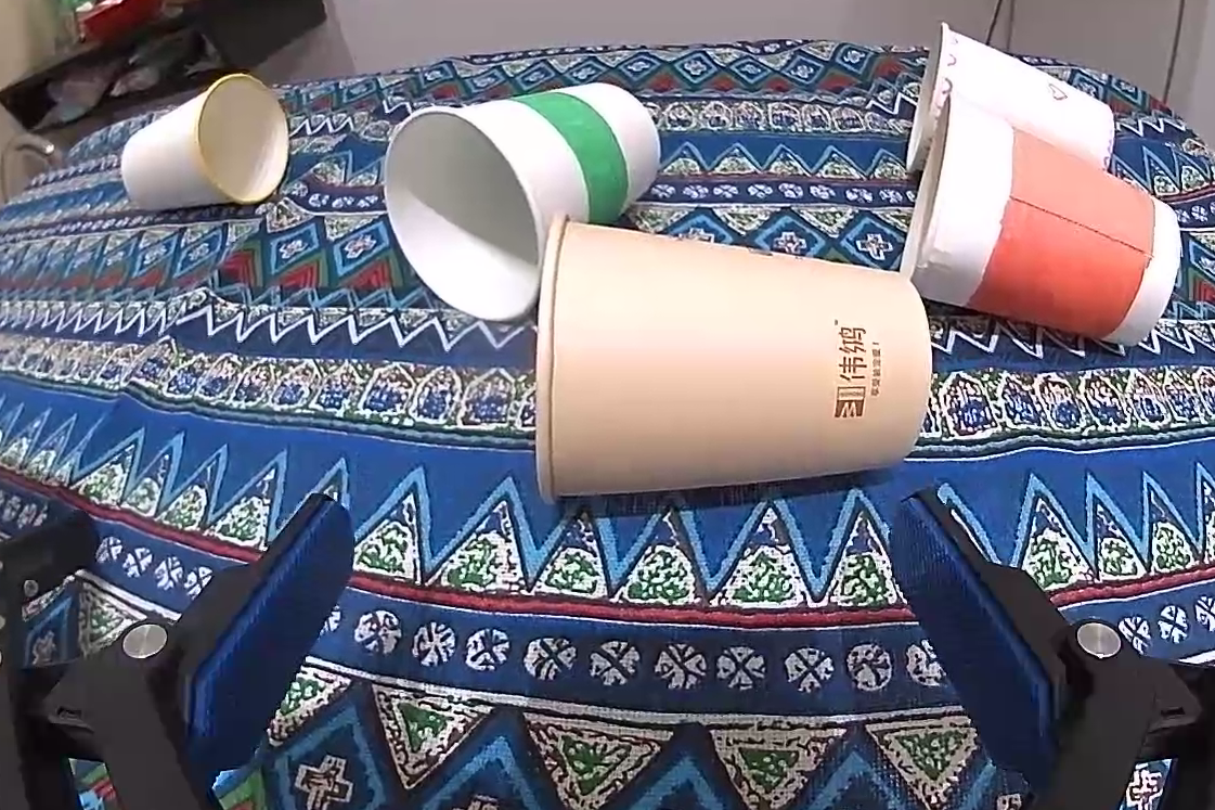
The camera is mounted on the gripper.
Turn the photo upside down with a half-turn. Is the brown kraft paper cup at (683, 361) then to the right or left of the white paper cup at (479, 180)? Left
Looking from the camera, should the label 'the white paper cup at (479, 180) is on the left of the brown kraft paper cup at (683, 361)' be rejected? No
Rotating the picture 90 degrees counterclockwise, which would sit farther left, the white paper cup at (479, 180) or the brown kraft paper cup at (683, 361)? The white paper cup
